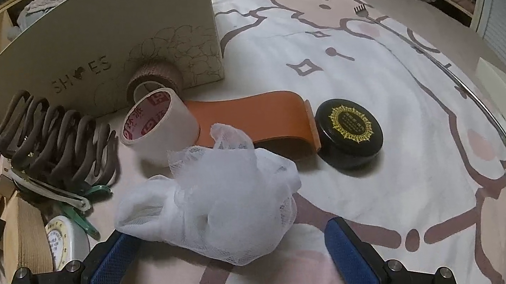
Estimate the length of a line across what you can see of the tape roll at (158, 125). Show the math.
Physical size ≈ 3.9 cm
Opposite edges: (134, 148), (186, 106)
Apparent size = √((186 - 134)² + (148 - 106)²) = 67 px
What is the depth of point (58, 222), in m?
0.099
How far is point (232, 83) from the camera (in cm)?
17.7
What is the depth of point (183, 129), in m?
0.122
